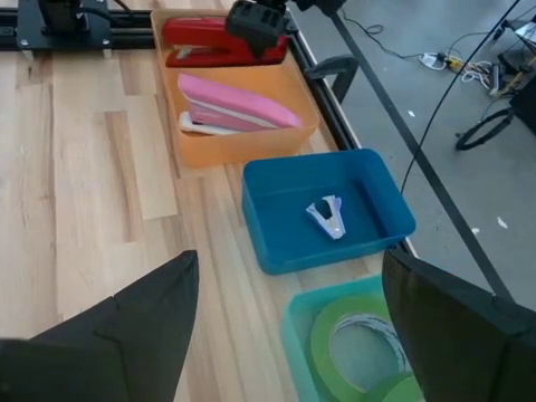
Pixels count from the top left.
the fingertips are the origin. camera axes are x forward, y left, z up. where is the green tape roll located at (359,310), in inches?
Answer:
(11.3, -3.8, -3.9)
